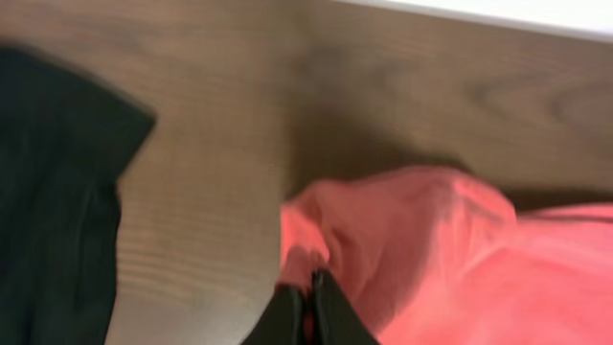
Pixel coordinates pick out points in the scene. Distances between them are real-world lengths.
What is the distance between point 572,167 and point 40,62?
1.901 feet

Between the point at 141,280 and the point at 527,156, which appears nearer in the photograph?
the point at 141,280

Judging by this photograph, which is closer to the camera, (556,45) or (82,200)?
(82,200)

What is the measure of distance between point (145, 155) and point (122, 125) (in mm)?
40

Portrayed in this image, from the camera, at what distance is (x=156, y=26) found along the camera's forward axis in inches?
13.59

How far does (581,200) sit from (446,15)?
255 millimetres

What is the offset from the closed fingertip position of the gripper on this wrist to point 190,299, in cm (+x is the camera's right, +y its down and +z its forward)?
(-10.8, 8.2, 18.9)

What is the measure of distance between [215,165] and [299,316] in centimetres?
26.6

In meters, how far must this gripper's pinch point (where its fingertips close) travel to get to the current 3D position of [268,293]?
0.213

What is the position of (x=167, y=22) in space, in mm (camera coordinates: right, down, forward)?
(-160, -170, 347)

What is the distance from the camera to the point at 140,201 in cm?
30.2

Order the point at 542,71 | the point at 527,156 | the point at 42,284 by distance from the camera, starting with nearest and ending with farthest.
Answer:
the point at 42,284
the point at 527,156
the point at 542,71

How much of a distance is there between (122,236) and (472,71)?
1.348 ft

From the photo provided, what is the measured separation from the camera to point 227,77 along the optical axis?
33.6 centimetres

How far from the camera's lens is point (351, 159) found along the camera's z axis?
323 mm

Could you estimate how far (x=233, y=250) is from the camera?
296 millimetres

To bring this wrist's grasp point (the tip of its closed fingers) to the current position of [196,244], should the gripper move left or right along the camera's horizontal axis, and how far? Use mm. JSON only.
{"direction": "left", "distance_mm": 106}

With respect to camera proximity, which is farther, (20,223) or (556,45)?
(556,45)

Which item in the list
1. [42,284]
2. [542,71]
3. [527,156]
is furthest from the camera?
[542,71]

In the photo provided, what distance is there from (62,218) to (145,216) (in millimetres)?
72

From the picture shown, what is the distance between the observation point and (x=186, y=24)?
0.348 m

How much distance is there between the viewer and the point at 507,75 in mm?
357

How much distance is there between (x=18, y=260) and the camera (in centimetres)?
27.4

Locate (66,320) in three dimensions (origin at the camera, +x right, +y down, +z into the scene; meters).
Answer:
(-0.211, 0.128, 0.268)

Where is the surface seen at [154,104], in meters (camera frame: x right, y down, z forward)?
(-0.162, -0.072, 0.325)

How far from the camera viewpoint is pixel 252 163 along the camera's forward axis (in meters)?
0.317

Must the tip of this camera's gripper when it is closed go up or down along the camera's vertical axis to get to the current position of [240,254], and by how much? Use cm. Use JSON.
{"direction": "down", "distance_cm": 4.3}
